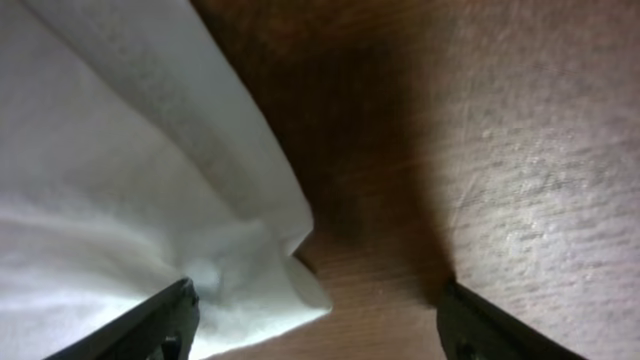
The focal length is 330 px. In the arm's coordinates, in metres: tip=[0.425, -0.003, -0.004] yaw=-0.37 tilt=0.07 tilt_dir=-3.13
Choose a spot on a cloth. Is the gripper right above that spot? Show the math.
Cloth: pixel (152, 198)
Going straight down, the gripper lands at: (316, 295)
Error right in the image ≈ -0.042 m
Error up in the image ≈ 0.031 m
Image right, in the arm's axes = (cos(yaw), sin(yaw)) = (cos(-0.37), sin(-0.37)) = (0.932, -0.362)
Image up, in the arm's axes = (-sin(yaw), cos(yaw)) = (0.362, 0.932)
Move = error right × image right + error up × image up = -0.042 × (0.932, -0.362) + 0.031 × (0.362, 0.932) = (-0.028, 0.044) m
Goal = tip + move = (0.425, -0.003) + (-0.028, 0.044) = (0.397, 0.041) m
Distance to move = √((-0.028)² + 0.044²) = 0.052 m
Lined up (within 0.02 m)? 0.052 ≥ 0.02, so no
